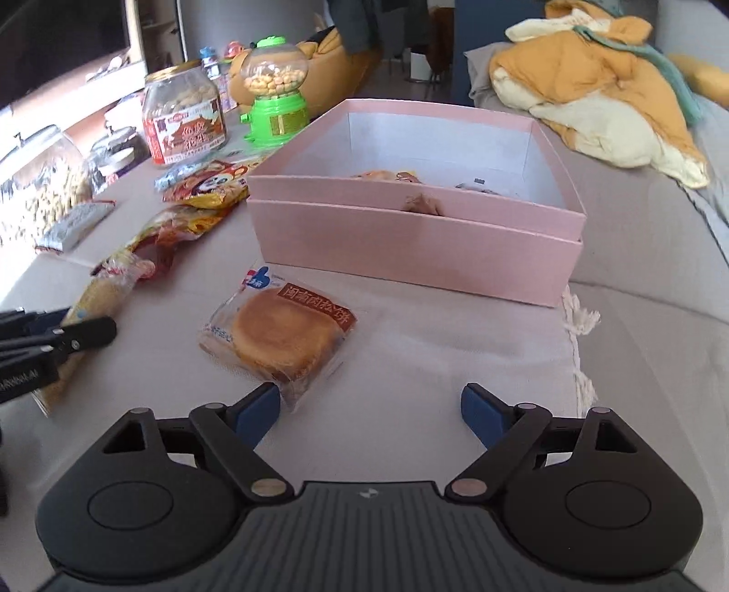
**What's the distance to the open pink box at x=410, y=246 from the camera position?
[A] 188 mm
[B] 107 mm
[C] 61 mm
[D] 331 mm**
[A]

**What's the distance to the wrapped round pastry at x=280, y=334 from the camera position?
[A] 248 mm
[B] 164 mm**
[B]

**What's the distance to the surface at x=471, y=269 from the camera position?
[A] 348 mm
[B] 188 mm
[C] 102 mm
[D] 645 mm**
[B]

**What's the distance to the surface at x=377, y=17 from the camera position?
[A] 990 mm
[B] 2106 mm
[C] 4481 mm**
[A]

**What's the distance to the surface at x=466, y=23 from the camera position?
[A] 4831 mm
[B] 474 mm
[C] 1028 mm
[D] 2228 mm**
[C]

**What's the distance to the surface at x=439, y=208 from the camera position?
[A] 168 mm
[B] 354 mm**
[A]

